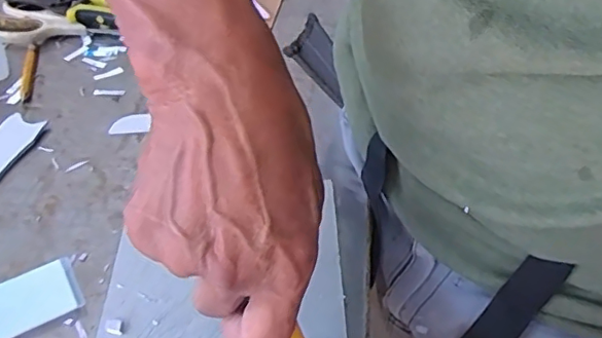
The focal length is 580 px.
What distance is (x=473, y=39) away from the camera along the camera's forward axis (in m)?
0.220

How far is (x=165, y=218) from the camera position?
236 millimetres

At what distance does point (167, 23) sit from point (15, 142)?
0.856 ft

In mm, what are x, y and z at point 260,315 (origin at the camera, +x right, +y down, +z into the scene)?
(-17, 64, 254)

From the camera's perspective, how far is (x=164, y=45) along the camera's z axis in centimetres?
22.2

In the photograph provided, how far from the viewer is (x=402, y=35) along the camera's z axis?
261mm

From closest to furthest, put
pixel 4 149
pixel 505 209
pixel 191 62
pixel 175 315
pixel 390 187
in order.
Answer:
pixel 191 62, pixel 505 209, pixel 175 315, pixel 390 187, pixel 4 149

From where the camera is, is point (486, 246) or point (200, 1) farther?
point (486, 246)

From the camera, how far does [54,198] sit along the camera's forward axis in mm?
396

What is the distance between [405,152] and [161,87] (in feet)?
0.476

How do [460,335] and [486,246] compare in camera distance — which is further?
[460,335]

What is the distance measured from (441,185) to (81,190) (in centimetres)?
24.9

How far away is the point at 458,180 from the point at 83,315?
0.221 m

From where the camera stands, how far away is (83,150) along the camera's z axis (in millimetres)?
432

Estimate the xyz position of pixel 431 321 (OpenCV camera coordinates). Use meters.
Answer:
(0.088, 0.102, 0.386)

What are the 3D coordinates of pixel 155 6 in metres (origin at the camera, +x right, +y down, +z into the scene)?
(-0.056, -0.063, 0.224)

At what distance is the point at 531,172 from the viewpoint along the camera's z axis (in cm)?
24.4

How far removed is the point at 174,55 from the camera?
0.222 meters

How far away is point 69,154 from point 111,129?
36 millimetres

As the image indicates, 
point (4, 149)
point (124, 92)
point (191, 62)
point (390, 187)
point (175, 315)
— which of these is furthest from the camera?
point (124, 92)

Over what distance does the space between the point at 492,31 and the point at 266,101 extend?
3.55 inches

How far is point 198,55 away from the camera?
0.726ft

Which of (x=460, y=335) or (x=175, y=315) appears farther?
(x=460, y=335)
